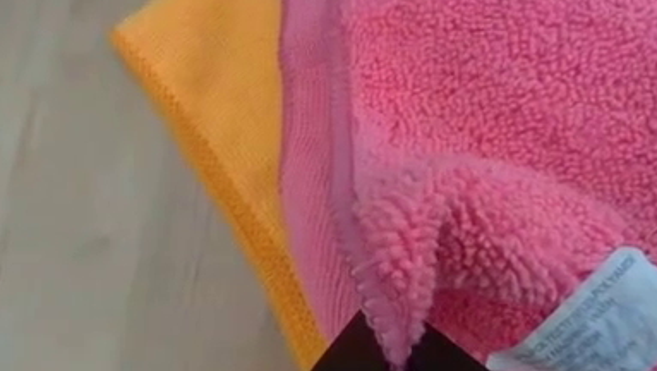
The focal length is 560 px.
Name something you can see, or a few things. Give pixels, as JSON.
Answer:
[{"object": "white label", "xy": [618, 320]}]

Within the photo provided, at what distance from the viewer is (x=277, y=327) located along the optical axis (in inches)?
7.38

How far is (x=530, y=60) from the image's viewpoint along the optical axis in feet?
0.47

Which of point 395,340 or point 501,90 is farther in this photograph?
point 501,90

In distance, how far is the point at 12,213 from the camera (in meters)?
0.20

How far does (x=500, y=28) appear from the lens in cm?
14.7

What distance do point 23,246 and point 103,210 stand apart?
0.03 m

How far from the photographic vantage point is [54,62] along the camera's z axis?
21.2 cm

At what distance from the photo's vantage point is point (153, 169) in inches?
7.95

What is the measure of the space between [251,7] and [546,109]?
11.8cm

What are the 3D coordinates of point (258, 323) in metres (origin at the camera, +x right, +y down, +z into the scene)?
(-0.024, 0.048, 0.188)

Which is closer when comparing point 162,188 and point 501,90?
point 501,90

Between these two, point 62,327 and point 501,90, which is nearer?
point 501,90

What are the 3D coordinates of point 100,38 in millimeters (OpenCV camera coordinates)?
(-85, -55, 215)

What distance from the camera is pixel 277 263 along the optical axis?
0.19 metres

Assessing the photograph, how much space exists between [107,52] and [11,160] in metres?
0.05

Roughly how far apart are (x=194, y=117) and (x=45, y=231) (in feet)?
0.22

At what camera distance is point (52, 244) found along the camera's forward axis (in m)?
0.20
